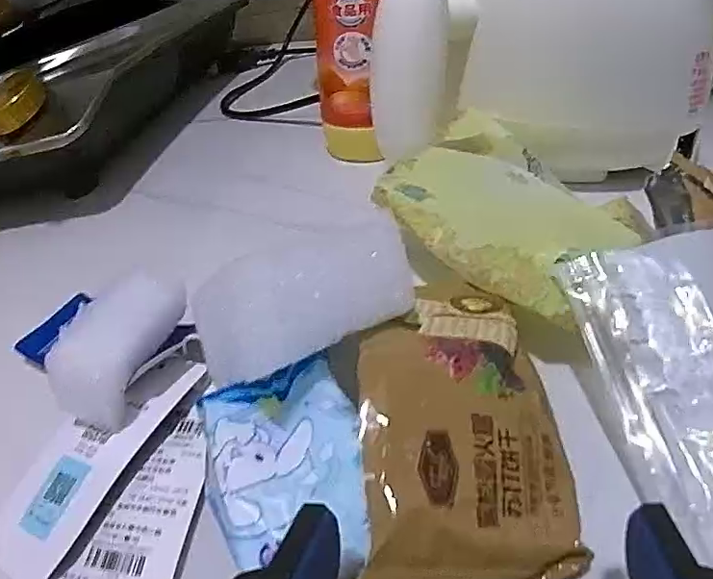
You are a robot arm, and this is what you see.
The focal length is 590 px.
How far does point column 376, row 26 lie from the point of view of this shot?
Point column 376, row 26 sits about 25.9cm away.
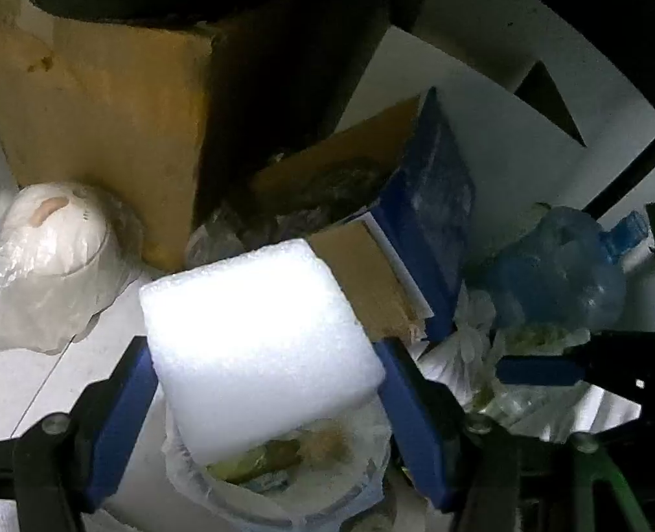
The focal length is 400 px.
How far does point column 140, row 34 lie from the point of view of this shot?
Point column 140, row 34 sits about 28.8cm away.
